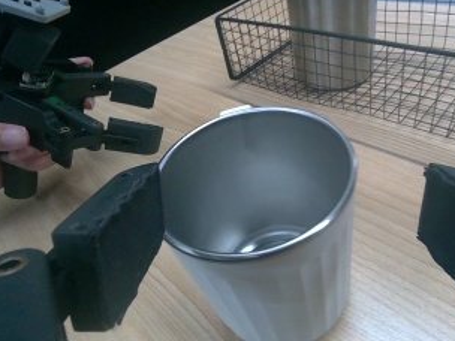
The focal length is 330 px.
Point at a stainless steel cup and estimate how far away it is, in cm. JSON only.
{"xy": [330, 6], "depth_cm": 29.9}
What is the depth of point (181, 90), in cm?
41.9
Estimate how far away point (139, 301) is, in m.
0.207
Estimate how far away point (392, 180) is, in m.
0.246
